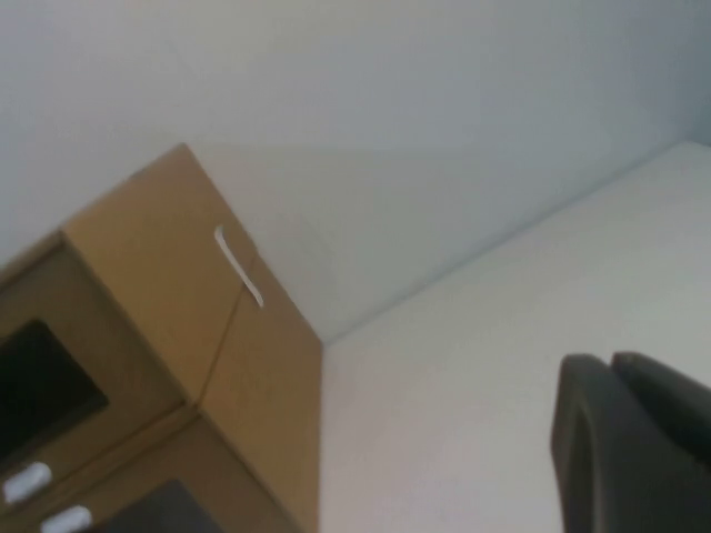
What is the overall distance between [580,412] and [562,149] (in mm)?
655

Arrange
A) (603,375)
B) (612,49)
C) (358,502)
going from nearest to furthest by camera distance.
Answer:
(603,375) → (358,502) → (612,49)

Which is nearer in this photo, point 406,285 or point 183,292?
point 183,292

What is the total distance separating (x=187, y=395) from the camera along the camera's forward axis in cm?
43.5

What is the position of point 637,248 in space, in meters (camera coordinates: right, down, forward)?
(0.244, -0.022, 0.569)

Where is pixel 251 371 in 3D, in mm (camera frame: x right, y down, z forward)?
(-77, 79, 543)

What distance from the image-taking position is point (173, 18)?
64.6 cm

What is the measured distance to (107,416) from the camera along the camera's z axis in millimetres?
447

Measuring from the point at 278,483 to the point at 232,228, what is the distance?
0.309 meters

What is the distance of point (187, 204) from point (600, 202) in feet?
1.338

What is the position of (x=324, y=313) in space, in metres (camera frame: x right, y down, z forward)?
(-0.025, 0.046, 0.779)

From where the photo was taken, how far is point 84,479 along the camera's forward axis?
0.466 meters

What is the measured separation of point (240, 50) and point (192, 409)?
1.242 ft

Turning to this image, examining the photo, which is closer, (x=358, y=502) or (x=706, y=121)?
(x=358, y=502)

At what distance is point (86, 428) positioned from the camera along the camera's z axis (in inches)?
17.78

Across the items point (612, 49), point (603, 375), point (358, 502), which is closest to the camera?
point (603, 375)

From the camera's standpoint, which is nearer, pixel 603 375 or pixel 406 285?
pixel 603 375

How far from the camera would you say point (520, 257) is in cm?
68.3

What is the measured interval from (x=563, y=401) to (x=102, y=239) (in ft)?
1.234

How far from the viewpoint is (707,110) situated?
0.692 m

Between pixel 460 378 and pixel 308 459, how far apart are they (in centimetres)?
14.2

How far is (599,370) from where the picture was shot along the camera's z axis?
105 millimetres

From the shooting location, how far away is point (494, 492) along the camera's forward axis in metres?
0.424
